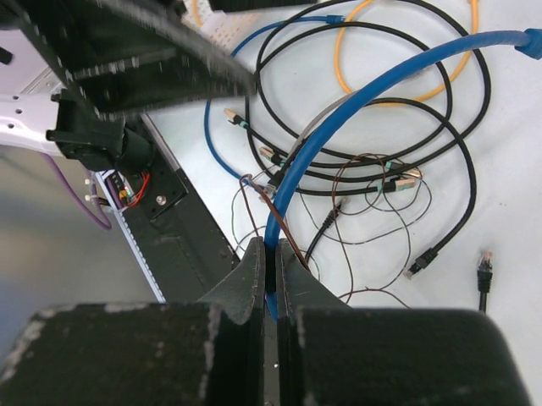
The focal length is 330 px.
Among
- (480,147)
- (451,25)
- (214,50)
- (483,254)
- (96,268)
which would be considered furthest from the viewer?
(96,268)

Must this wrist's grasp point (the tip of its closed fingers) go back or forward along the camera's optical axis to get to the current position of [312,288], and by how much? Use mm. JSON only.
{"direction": "back", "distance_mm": 64}

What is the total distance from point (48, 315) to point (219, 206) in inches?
17.02

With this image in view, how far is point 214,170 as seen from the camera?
0.48 m

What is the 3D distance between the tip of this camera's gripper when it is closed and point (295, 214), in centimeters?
27.8

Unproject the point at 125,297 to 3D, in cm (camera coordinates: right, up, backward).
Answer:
(-21.6, -13.4, -47.8)

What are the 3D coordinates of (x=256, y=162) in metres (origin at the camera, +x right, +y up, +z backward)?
(-0.026, 0.059, -0.459)

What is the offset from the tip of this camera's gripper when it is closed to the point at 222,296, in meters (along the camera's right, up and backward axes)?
(-0.011, -0.005, 0.069)

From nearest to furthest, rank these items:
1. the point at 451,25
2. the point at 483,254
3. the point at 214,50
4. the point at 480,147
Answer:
the point at 214,50 < the point at 483,254 < the point at 480,147 < the point at 451,25

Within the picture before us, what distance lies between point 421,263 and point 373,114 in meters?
0.19

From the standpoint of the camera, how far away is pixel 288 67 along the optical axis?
47.4 centimetres

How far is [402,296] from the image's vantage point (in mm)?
371

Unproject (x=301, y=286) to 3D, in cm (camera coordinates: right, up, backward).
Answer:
(0.7, -2.2, -8.8)

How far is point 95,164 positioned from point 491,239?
47.6 centimetres

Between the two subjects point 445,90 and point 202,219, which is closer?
point 445,90

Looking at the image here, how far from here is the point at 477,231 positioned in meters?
0.36

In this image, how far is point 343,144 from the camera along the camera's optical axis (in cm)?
42.7

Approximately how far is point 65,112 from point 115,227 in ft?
0.63

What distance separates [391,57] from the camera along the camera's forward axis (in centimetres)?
43.1

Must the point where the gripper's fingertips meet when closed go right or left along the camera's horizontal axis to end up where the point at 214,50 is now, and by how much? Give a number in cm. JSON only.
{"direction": "left", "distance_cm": 2.3}

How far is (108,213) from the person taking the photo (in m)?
0.52

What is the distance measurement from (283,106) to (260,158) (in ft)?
0.27

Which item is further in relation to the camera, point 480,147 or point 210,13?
point 210,13

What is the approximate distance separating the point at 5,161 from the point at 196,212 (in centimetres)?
42.9

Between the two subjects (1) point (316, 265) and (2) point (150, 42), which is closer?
(2) point (150, 42)

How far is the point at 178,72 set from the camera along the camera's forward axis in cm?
14.6

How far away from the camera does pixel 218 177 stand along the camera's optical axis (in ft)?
1.55
